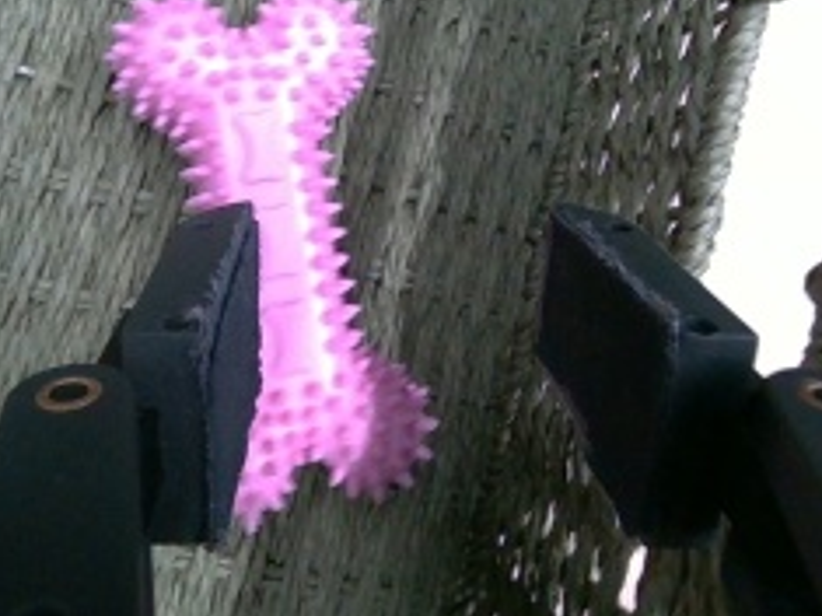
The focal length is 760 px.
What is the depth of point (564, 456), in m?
0.16
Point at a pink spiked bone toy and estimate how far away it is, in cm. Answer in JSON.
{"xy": [239, 89], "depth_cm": 16.4}
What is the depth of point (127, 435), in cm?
6.3
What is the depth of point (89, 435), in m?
0.06
